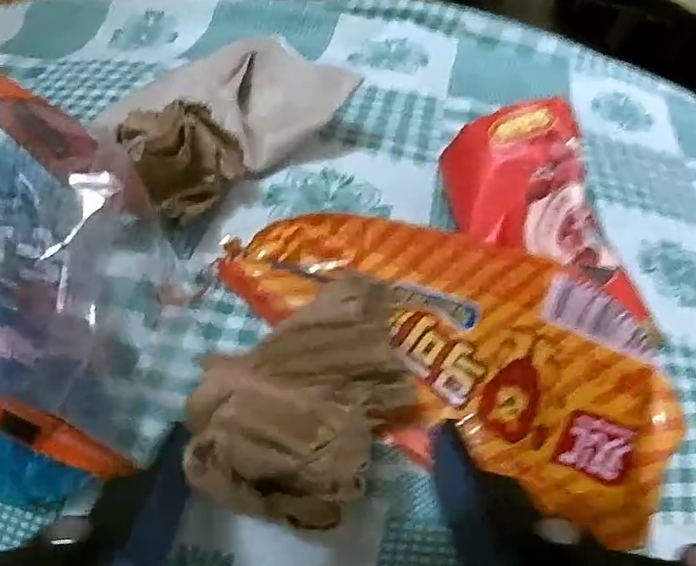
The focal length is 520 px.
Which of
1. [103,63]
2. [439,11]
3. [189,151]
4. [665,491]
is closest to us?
[665,491]

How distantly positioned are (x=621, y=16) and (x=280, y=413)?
0.99 meters

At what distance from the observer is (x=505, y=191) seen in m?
0.17

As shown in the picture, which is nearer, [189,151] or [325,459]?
[325,459]

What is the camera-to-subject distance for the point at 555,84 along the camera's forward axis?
303 mm

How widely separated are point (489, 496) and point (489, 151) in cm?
12.3

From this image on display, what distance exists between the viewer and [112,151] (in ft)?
0.43

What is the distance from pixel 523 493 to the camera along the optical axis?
0.09 m

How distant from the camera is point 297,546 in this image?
0.11 meters

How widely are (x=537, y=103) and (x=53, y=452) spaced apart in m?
0.18

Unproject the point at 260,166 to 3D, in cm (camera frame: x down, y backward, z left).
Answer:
(-4.5, -19.7, 3.4)

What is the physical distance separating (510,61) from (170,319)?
0.27 meters

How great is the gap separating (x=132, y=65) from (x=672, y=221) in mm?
305

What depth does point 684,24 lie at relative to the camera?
0.67 metres

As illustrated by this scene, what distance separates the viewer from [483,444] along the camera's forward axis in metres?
0.13

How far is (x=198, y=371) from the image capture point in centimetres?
14.2

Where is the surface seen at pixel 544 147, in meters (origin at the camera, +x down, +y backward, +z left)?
(-0.046, -0.166, -0.068)

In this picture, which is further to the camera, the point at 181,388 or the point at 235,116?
the point at 235,116

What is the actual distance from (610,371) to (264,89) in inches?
6.91

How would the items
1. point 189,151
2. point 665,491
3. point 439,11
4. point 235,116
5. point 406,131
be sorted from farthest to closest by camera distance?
point 439,11
point 406,131
point 235,116
point 189,151
point 665,491

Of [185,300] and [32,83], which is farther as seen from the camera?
[32,83]

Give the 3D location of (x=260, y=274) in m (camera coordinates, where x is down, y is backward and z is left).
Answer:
(-0.002, -0.156, 0.026)

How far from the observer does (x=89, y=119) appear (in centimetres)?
22.5
